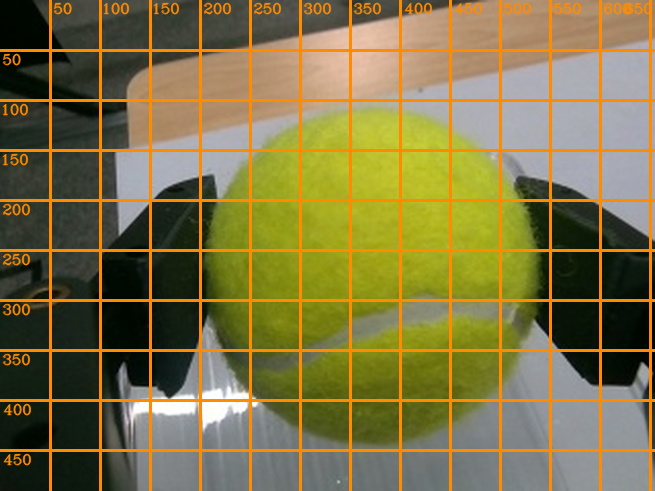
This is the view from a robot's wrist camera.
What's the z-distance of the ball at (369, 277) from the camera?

7.4cm.

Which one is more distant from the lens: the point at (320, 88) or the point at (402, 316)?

The point at (320, 88).

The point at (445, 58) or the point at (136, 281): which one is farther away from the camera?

The point at (445, 58).

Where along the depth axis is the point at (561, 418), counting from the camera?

19.8cm.

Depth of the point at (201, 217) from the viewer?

9.8cm.

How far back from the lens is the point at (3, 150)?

117.3cm.

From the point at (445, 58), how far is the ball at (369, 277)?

31.9cm.

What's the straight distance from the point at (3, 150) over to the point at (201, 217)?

137.7cm.

